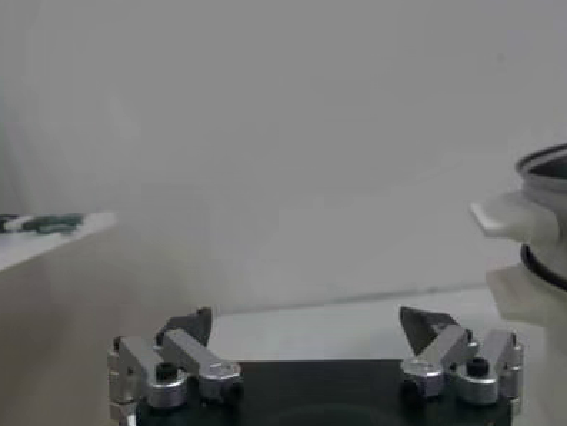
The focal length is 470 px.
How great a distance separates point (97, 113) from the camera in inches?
29.56

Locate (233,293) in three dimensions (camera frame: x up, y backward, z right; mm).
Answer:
(-133, -778, -83)

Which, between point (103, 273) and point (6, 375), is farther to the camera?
point (6, 375)

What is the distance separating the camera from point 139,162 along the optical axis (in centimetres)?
75.6

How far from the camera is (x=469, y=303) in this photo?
0.658 m

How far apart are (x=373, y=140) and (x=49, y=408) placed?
0.779m

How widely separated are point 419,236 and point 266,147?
0.873ft

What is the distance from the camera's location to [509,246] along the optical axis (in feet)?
2.245

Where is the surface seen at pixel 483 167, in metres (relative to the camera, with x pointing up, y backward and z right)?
(0.064, -0.665, 0.284)

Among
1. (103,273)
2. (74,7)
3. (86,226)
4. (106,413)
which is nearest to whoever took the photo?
(86,226)

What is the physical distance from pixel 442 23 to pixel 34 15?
0.623 metres

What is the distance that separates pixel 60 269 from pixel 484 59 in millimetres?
760

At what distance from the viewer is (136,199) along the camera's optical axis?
0.772 metres

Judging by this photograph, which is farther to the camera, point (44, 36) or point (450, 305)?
point (44, 36)

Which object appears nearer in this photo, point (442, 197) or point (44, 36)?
point (442, 197)

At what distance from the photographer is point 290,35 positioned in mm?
673

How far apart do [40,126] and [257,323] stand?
483 millimetres

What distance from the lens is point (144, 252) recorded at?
0.790 m

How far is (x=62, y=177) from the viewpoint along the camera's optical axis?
2.582 feet

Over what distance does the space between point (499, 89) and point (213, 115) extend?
411 mm

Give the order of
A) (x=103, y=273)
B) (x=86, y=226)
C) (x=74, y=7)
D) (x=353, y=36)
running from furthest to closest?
(x=103, y=273), (x=74, y=7), (x=353, y=36), (x=86, y=226)

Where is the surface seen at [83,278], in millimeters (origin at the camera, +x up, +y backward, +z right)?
(-114, -821, -351)

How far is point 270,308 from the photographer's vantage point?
771 mm
